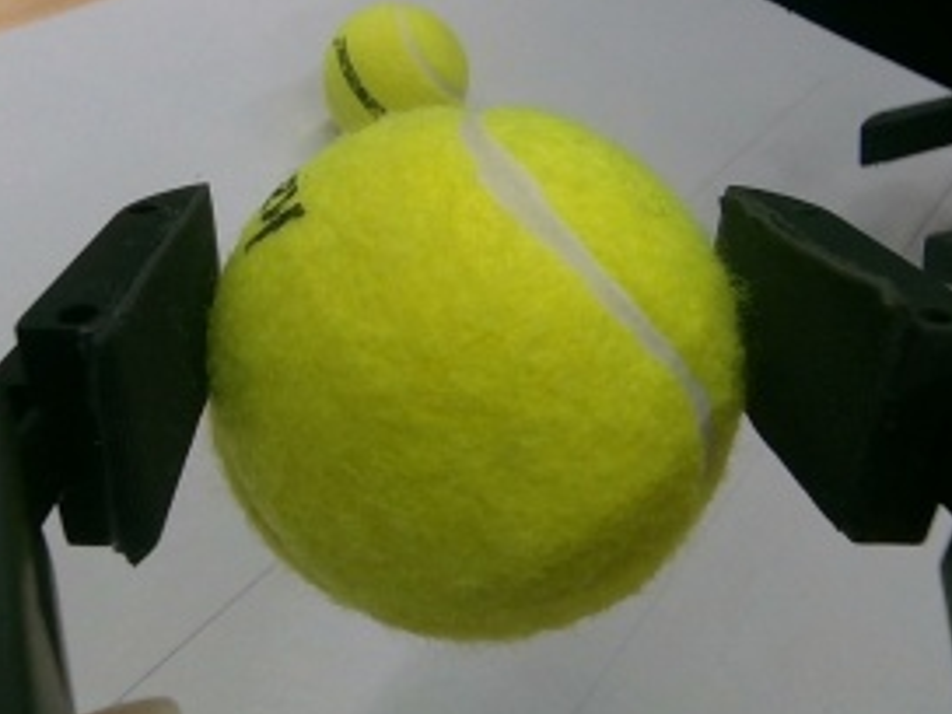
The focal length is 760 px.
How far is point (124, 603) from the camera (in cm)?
21.7
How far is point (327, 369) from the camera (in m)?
0.07
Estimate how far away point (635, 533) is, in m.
0.07
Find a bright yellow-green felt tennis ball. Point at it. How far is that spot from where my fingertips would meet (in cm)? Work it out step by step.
Where the fingertips would meet: at (449, 271), depth: about 10.8 cm
Bright yellow-green felt tennis ball: at (474, 348), depth: about 6.5 cm
Ahead = object depth - fingertip depth = 6.5 - 10.8 = -4.3 cm
Right of the fingertips: about 0.0 cm
Down from the fingertips: about 0.8 cm
Total distance = sqrt(ahead^2 + right^2 + down^2) = sqrt((-4.3)^2 + 0.0^2 + 0.8^2) = 4.4 cm
